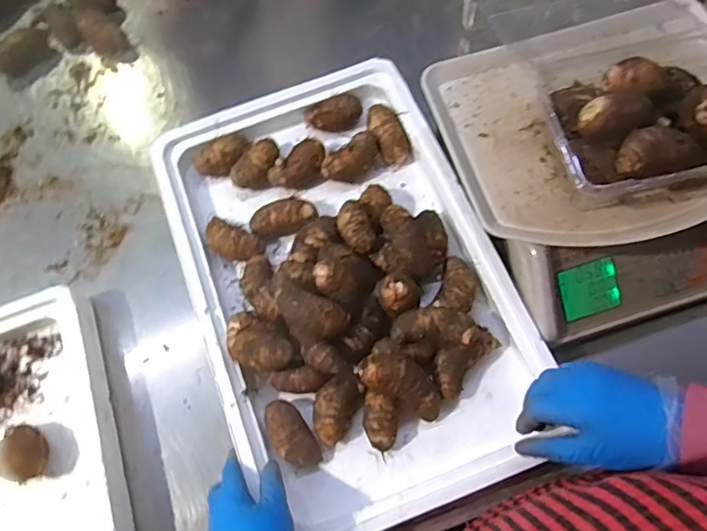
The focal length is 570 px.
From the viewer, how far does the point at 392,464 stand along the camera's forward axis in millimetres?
532

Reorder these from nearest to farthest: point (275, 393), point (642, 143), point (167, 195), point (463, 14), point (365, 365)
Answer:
point (642, 143) → point (365, 365) → point (275, 393) → point (167, 195) → point (463, 14)

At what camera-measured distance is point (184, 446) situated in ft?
1.87

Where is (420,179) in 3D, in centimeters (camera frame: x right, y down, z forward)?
(7.6, -9.7, 64.1)

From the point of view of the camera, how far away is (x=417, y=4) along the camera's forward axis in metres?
0.79

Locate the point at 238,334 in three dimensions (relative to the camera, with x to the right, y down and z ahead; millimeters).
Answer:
(-108, 65, 534)

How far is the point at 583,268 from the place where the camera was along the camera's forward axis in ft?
1.78

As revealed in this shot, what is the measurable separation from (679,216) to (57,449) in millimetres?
632

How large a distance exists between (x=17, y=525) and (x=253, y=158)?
43.4 cm

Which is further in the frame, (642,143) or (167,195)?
(167,195)

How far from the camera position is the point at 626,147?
0.46 m

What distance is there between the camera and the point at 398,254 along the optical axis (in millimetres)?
564

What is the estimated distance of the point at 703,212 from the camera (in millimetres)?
506

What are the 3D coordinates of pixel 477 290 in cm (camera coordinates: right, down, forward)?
(12.9, 2.6, 59.0)

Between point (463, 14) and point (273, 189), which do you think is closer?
point (273, 189)

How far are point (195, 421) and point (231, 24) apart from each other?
55.3 centimetres

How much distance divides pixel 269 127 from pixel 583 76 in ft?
1.15

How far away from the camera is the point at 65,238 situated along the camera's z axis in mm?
674

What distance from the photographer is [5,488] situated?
560 millimetres

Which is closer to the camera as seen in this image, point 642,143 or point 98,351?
point 642,143

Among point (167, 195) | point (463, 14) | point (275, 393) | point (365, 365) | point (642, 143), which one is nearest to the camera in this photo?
point (642, 143)

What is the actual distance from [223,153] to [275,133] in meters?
0.07

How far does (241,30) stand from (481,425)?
24.56 inches
